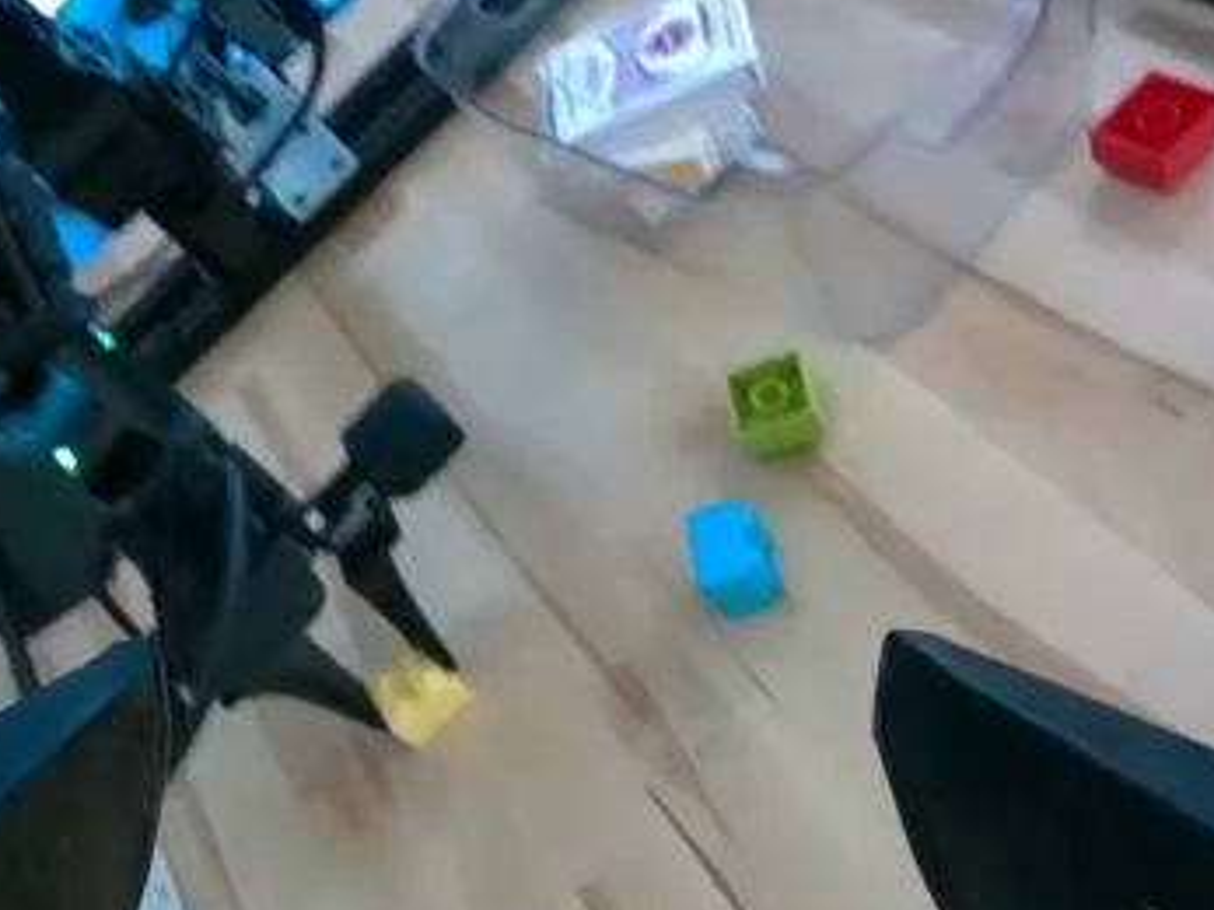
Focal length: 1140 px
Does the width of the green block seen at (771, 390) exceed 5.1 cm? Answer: No
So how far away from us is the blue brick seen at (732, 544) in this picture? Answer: Roughly 40.7 cm.
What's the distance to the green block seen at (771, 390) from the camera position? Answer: 44.2 cm, roughly.
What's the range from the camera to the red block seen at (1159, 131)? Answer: Approximately 40.0 cm.
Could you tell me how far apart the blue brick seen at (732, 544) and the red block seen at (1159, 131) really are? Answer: It's about 21.0 cm.
